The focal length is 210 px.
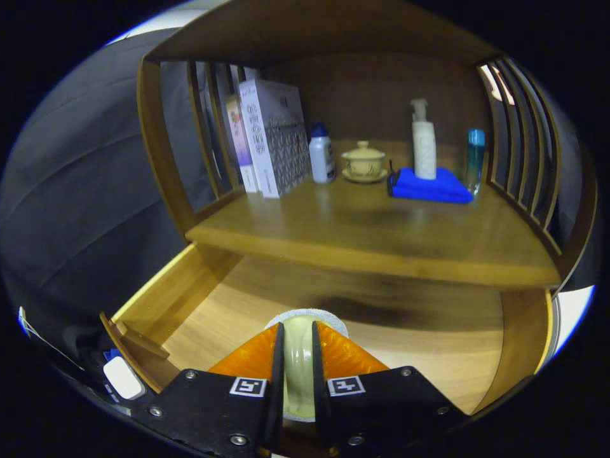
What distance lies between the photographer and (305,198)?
1.134 feet

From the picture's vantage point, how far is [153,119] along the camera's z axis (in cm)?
19.1

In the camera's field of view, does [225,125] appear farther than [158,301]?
Yes

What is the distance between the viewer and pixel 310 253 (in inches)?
8.48

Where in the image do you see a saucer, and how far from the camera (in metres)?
(364, 179), 0.363 metres

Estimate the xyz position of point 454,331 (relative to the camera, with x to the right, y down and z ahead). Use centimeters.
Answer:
(20.4, 15.4, 19.1)

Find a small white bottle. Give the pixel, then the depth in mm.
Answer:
(321, 154), 355 mm

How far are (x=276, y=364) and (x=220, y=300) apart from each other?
26.4 centimetres

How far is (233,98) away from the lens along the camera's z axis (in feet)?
0.969

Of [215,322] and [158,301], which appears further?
[215,322]

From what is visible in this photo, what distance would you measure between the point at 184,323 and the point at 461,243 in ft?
1.350

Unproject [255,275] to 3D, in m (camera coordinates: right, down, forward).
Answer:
(-0.086, 0.092, 0.348)

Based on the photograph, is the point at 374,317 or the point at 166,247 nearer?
the point at 374,317

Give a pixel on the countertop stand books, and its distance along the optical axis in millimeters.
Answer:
(271, 136), 311 millimeters

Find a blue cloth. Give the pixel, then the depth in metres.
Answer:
(430, 187), 0.289 metres

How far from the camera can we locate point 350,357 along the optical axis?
0.278 ft

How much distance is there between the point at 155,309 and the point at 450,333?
0.417 meters

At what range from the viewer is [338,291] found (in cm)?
29.5

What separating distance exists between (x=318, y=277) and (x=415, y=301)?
16.0 cm

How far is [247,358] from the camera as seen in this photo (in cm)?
8.5

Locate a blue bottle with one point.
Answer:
(475, 156)

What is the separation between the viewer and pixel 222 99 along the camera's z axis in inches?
11.81

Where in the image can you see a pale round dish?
(300, 363)
